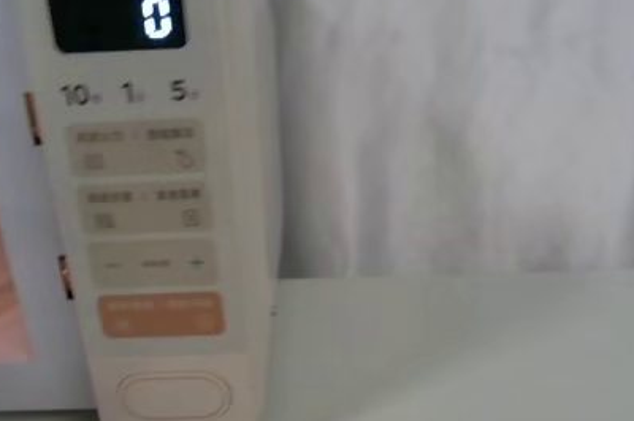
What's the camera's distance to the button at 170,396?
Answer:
310 mm
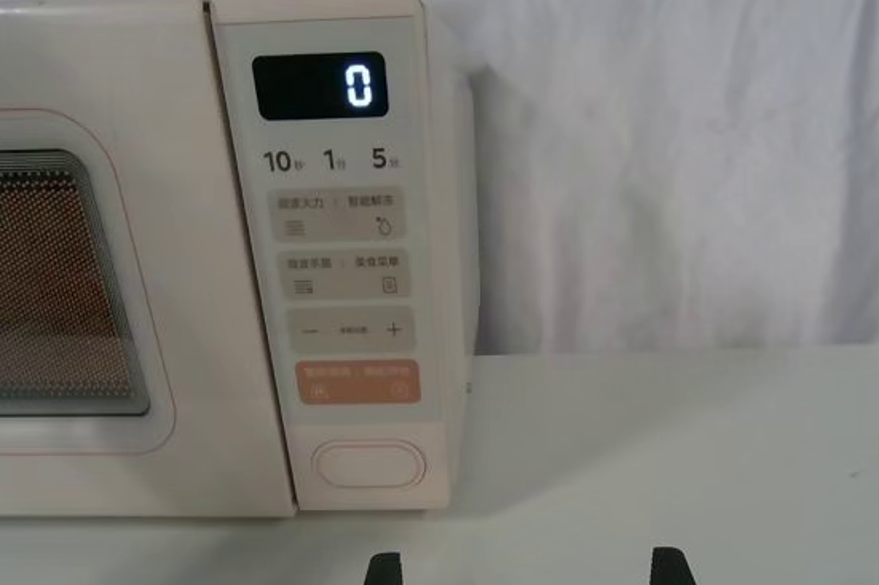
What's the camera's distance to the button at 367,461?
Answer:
314 mm
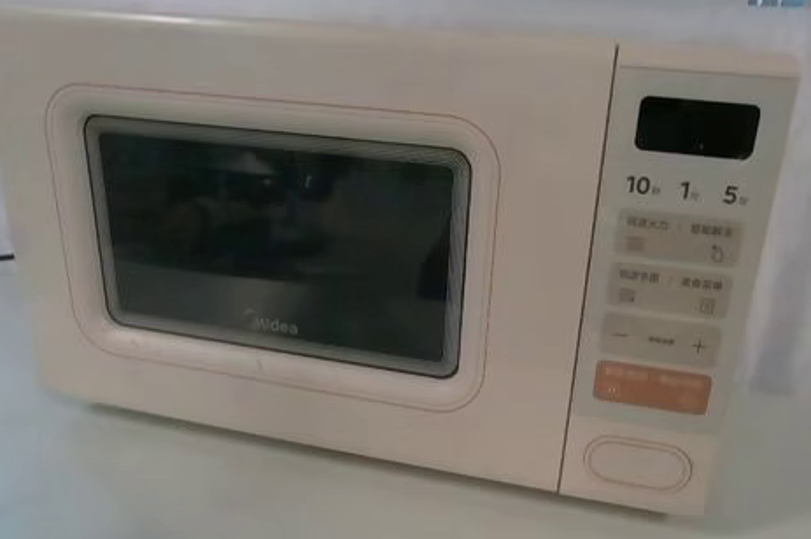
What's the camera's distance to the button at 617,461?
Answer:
375 mm
